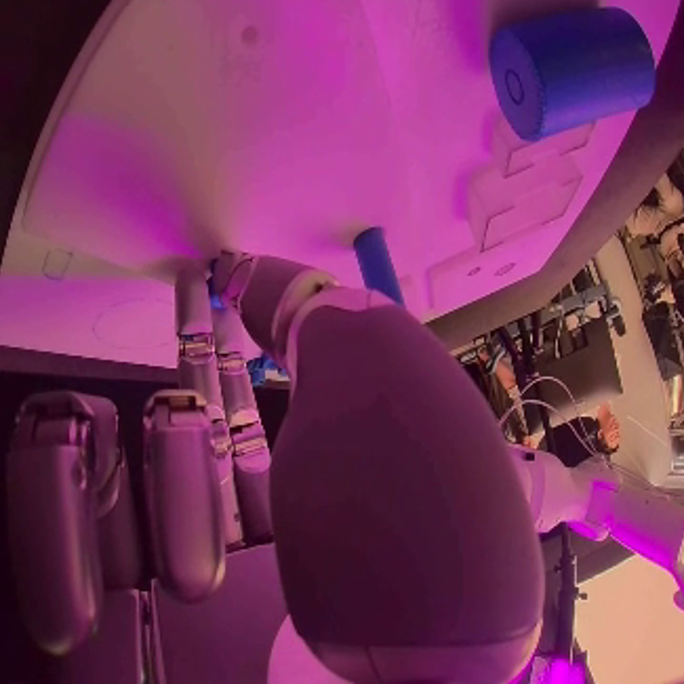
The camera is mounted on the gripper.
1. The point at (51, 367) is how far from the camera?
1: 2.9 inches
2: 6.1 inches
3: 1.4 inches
2: 6.1 inches
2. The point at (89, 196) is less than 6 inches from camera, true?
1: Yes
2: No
1: Yes
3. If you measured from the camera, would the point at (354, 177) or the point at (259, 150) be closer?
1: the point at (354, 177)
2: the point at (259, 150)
2: the point at (259, 150)
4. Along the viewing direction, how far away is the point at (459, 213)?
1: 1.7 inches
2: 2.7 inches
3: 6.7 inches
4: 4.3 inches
3: 6.7 inches
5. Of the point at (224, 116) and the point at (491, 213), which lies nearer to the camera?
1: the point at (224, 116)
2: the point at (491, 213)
1: the point at (224, 116)
